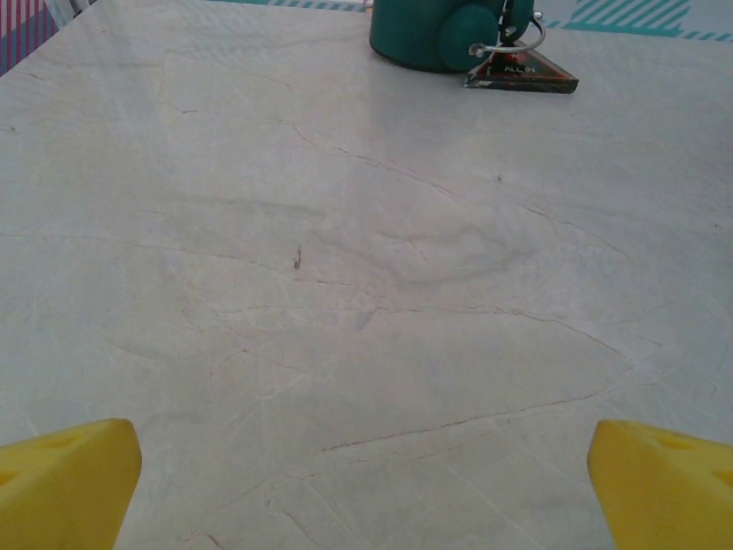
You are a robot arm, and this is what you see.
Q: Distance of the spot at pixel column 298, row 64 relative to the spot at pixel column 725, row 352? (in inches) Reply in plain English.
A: Close to 11.2 inches.
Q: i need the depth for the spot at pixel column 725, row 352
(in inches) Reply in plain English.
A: I'd estimate 6.8 inches.
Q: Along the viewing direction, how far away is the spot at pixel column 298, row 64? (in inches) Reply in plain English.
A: Approximately 12.0 inches.
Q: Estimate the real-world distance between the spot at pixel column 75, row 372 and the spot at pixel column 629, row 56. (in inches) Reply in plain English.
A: It comes to 15.3 inches.
